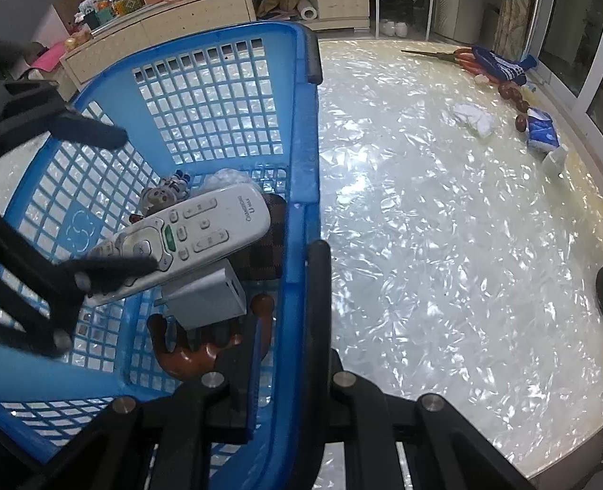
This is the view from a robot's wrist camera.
### Can you tell me whether the pearly tabletop near (439, 234) or the grey box near (210, 300) is closer to the camera?
A. the grey box
B. the pearly tabletop
A.

### is the remote near (198, 229) closer than 7.5 centimetres to the camera
A. Yes
B. No
B.

### The point at (72, 193) is it farther from camera than the small figurine near (160, 199)?
A. No
B. Yes
A.

### Tell me how much more distant the point at (195, 295) is than the point at (387, 424).
A. 3.6 centimetres
B. 10.7 centimetres
C. 6.2 centimetres
D. 2.1 centimetres
B.

### What is the depth value of the point at (412, 424)?
A. 6.4 centimetres
B. 13.1 centimetres
A.

### The point at (341, 281) is how far from the camera?
A. 6.0 centimetres
B. 22.0 centimetres
C. 11.5 centimetres
B.

### What distance is the point at (197, 105) from the camera at?
A. 21.9 centimetres
B. 15.6 centimetres
C. 11.1 centimetres
D. 7.9 centimetres
A.

### How much is the distance from the remote near (198, 229) to the point at (197, 105)?
A. 12.8 centimetres
B. 21.1 centimetres
A.

